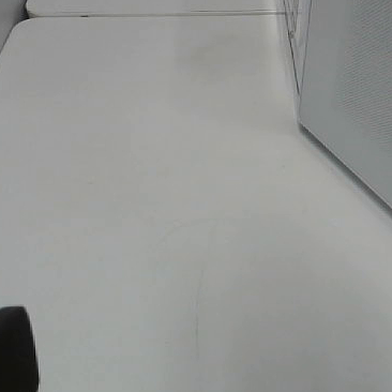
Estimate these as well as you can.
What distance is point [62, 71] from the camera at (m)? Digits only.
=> 0.635
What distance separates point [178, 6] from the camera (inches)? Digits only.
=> 28.4
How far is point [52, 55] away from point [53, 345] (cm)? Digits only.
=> 38.8
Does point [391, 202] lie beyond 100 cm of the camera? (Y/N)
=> N
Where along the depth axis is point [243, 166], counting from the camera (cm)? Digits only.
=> 50.9
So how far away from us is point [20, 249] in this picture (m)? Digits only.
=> 0.461
